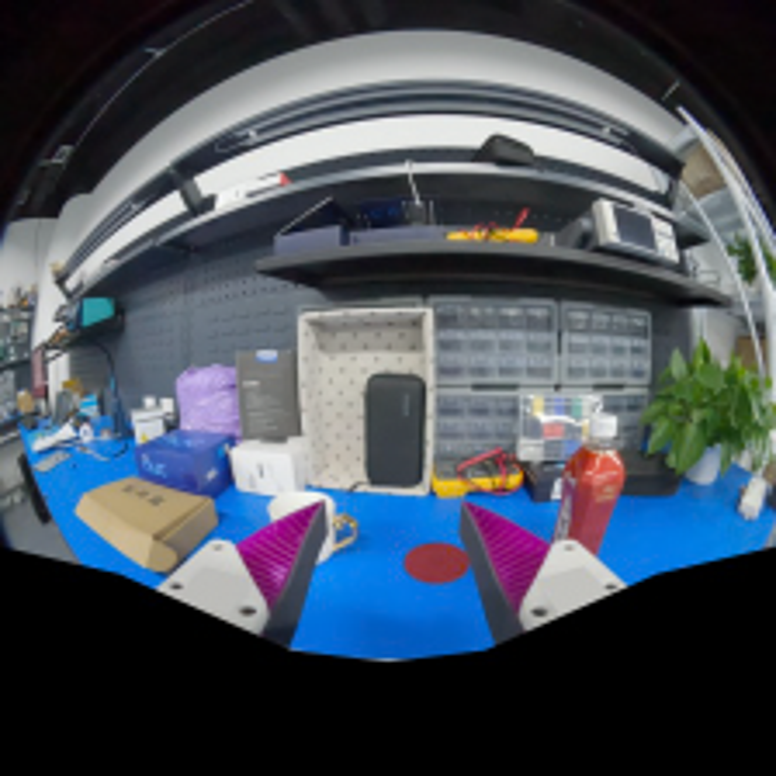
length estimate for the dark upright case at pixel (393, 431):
21 centimetres
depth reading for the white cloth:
no white cloth in this image
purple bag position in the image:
(209, 400)
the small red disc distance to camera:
36 centimetres
